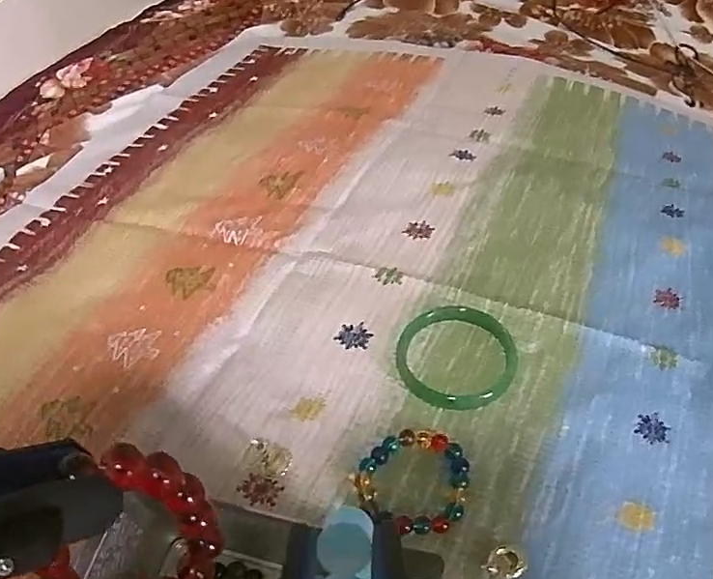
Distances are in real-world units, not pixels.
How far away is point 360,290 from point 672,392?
0.711 feet

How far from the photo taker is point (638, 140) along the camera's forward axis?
56.2cm

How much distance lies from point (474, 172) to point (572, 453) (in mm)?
284

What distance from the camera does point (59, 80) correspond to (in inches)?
30.95

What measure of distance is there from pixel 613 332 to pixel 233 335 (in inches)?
9.87

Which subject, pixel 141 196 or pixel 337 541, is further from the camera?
pixel 141 196

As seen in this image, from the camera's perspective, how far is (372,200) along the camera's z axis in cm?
48.7

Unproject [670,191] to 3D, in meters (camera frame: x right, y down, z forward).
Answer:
(0.286, -0.101, 0.491)

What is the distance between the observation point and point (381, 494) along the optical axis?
29.4 cm

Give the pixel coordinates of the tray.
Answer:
(251, 531)

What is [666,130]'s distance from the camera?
0.584 meters

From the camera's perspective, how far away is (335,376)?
0.353 meters

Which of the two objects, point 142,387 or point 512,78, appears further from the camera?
point 512,78

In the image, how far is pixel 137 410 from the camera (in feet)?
1.105

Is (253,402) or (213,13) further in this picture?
(213,13)

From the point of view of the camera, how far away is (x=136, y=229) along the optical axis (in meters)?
0.487

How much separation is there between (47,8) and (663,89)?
3.208 feet

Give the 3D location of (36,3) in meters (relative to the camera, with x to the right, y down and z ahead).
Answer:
(-0.547, -0.534, 0.853)
